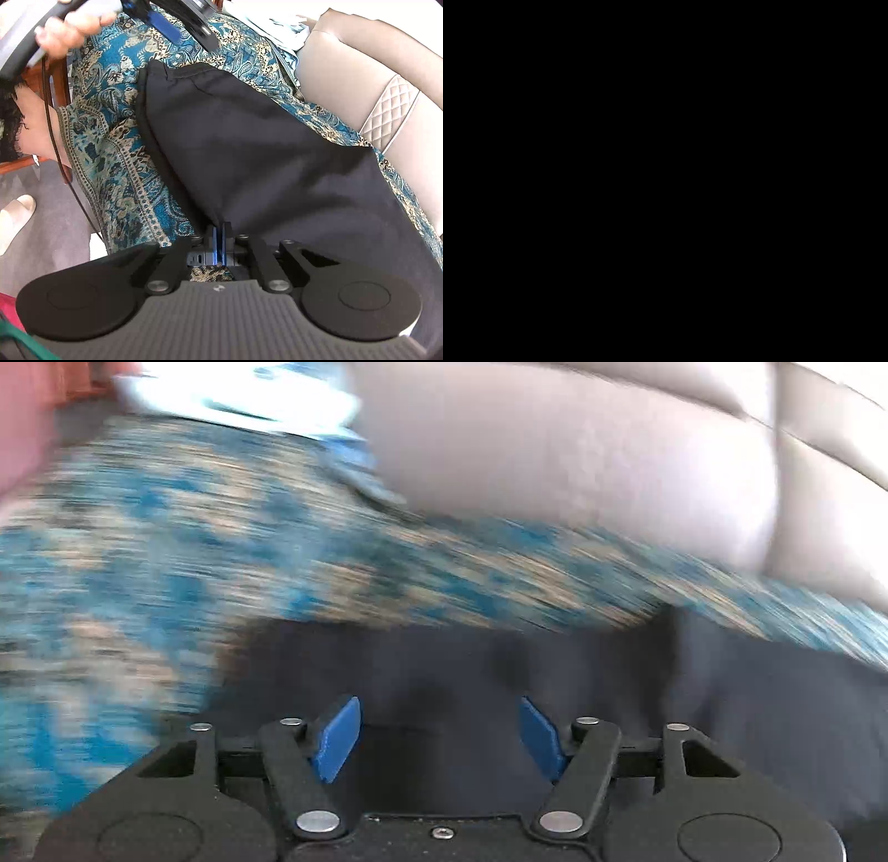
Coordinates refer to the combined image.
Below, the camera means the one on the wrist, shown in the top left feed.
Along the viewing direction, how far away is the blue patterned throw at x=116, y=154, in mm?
Close to 229 millimeters.
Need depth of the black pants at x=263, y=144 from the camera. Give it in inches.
It's roughly 9.7 inches from the lens.
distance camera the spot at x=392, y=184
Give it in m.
It's about 0.298 meters away.
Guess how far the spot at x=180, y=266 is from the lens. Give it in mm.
I'd say 67 millimeters.
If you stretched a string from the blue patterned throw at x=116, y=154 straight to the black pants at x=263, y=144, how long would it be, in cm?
roughly 18.1 centimeters
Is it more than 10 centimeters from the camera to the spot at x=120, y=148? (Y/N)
Y
